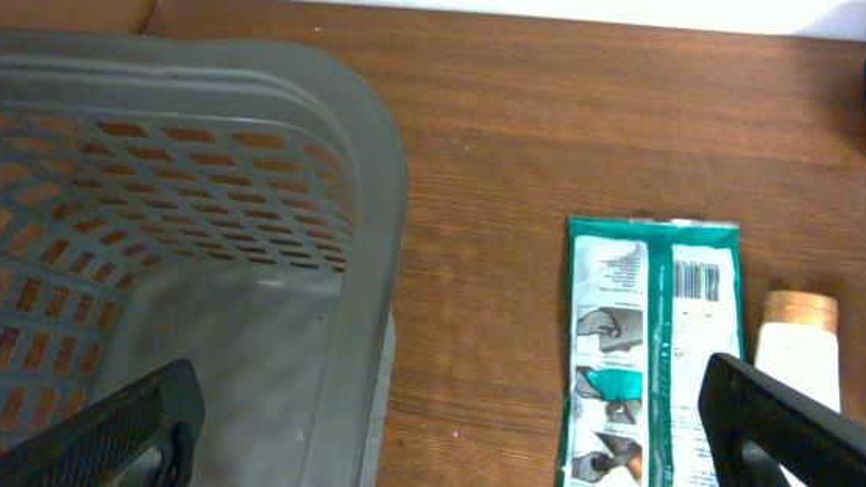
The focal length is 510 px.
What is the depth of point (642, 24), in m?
0.545
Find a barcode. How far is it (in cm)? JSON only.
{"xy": [696, 275], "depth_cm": 41.8}
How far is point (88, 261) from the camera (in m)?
0.374
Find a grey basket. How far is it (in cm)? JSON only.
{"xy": [180, 184], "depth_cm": 29.6}
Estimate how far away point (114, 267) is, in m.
0.399
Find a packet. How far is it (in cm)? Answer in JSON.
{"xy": [656, 269], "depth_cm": 42.4}
